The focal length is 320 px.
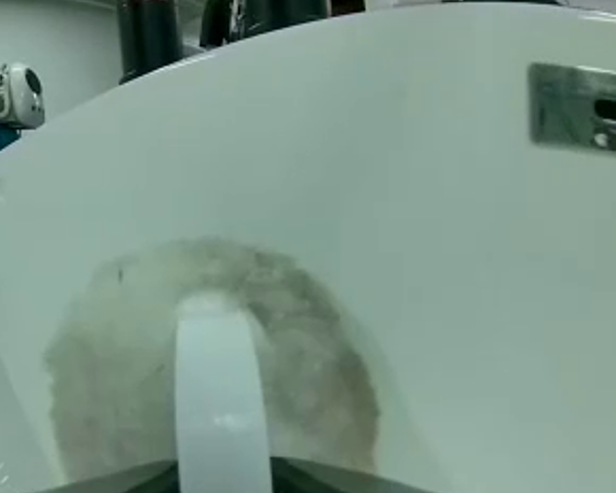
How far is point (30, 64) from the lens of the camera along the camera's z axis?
6.943 feet

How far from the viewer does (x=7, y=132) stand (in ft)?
4.428

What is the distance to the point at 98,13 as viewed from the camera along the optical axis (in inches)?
106.45

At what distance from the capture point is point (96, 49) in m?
2.761

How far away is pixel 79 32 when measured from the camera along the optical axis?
2.538m

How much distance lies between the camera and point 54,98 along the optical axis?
2.385 metres
